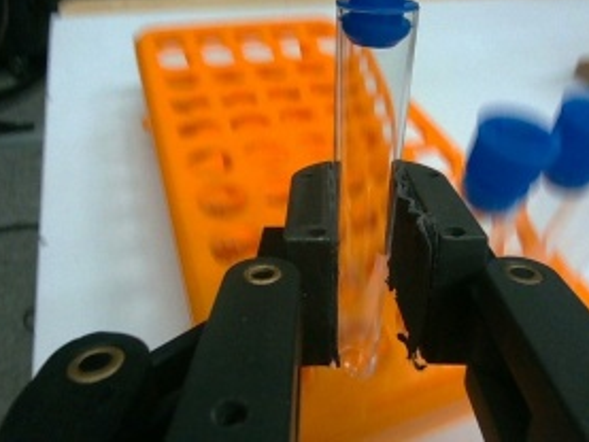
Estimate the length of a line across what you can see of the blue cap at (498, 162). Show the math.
Real span ~ 1.4 cm
Edge pixels: (470, 152), (536, 176)
Apparent span = sqrt((536 - 470)**2 + (176 - 152)**2) = 70 px
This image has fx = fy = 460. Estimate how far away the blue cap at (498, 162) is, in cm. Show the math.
Distance = focal length * real span / apparent span = 460 * 1.4 / 70 = 9.2 cm
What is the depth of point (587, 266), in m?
0.227
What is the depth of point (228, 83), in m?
0.232
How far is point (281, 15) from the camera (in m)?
0.419
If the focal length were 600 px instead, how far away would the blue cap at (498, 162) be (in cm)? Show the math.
Distance = focal length * real span / apparent span = 600 * 1.4 / 70 = 12.0 cm
